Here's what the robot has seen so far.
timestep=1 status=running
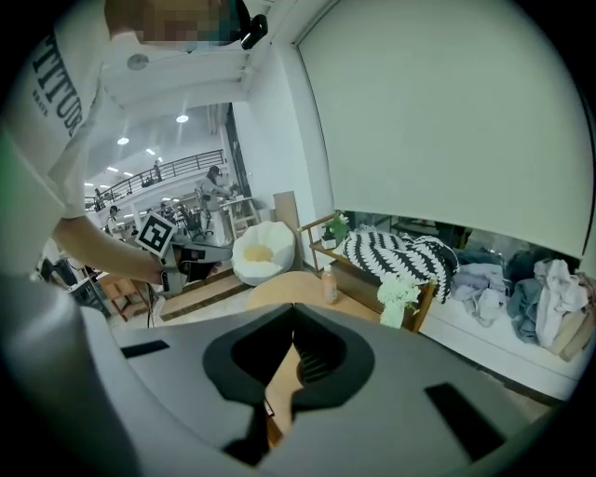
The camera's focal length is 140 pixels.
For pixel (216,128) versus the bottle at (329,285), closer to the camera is the bottle at (329,285).
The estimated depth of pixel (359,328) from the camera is 7.0 cm.
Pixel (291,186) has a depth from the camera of 144.3 cm.
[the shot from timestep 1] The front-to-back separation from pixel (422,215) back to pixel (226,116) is 231.8 cm.
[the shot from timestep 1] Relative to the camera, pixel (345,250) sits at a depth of 64.4 cm.
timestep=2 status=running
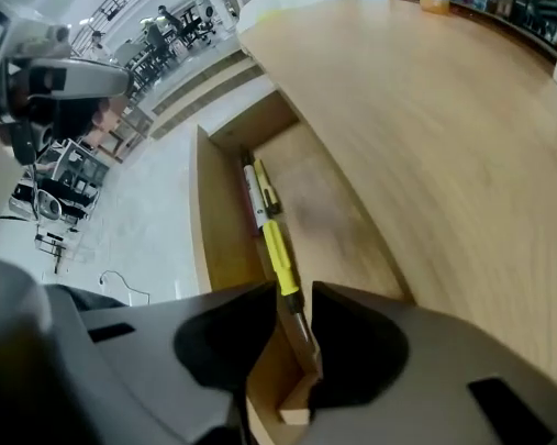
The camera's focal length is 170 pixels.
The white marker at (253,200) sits 22.4 cm from the camera.
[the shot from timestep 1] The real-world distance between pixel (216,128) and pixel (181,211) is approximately 247.3 cm.
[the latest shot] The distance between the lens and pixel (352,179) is 7.6 cm.
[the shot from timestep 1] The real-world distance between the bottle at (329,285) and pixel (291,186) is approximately 113.8 cm.
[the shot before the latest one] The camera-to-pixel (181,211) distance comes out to 299.5 cm.
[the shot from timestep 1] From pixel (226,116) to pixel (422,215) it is 482.5 cm.
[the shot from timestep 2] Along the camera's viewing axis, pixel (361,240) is 16.3 cm out.
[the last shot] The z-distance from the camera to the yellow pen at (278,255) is 19.0 cm.
